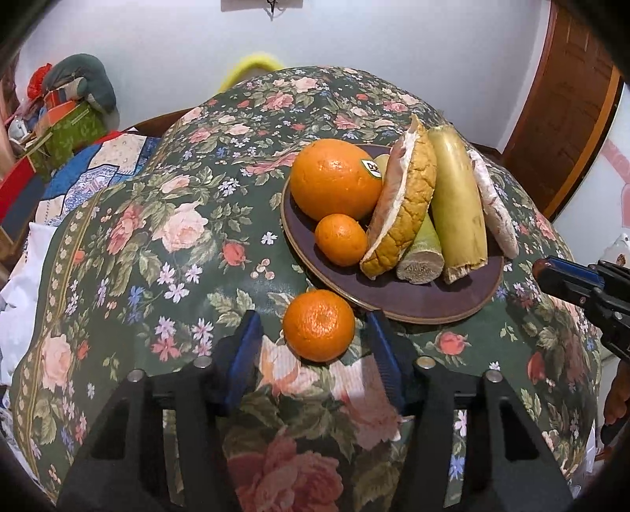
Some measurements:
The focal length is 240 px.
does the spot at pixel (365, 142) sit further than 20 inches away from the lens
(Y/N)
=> N.
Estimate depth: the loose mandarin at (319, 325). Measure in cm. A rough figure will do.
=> The camera is 11 centimetres from the loose mandarin at (319, 325).
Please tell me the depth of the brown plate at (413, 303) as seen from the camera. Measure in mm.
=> The camera is 139 millimetres from the brown plate at (413, 303).
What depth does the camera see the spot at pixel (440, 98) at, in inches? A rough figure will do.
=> That's 51 inches.
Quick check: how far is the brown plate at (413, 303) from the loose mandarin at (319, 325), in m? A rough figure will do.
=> They're about 0.07 metres apart.
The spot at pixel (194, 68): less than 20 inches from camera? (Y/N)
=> N.
